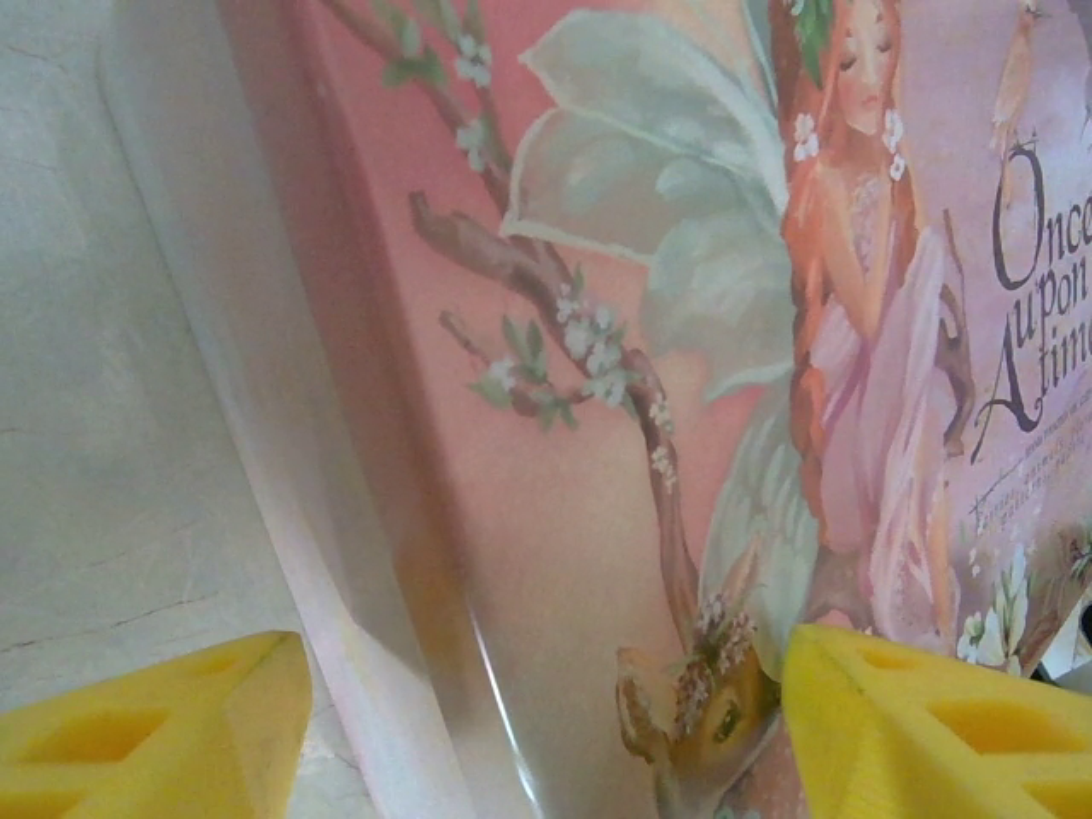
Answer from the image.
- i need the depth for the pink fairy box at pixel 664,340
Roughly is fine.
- Approximately 79 millimeters
